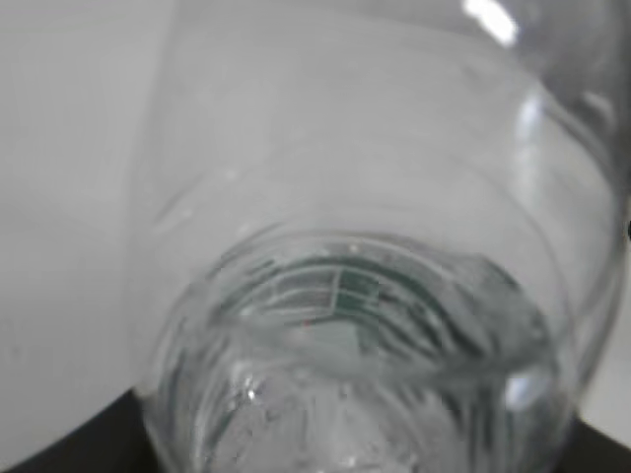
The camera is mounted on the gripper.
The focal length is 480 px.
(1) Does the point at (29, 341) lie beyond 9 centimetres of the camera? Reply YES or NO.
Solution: YES
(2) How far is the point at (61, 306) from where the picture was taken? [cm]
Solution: 20.2 centimetres
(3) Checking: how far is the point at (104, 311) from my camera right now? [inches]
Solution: 8.0 inches
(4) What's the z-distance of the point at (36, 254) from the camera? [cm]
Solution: 22.3 centimetres
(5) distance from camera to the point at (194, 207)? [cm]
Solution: 26.1 centimetres
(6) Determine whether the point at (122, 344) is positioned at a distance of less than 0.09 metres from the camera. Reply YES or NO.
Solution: NO
